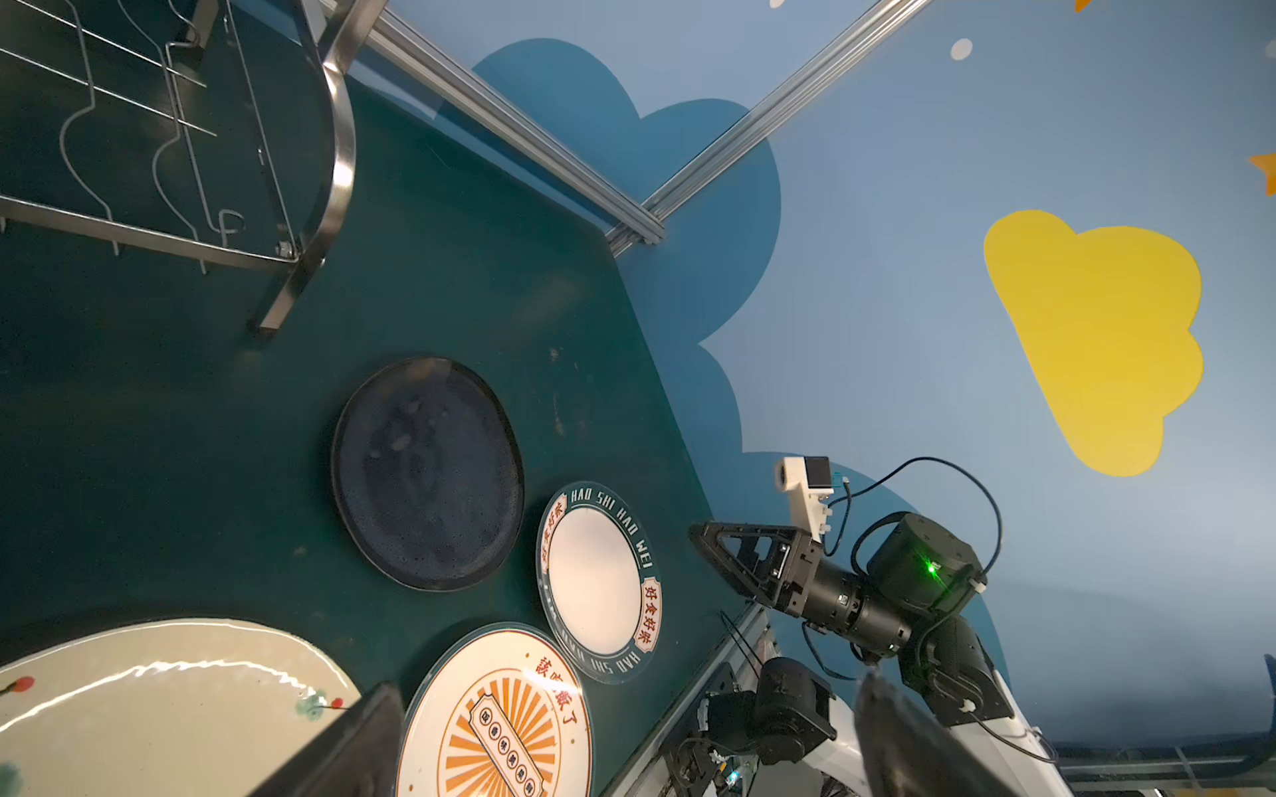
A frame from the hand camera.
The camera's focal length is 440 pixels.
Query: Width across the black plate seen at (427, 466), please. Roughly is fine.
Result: About 17 cm.
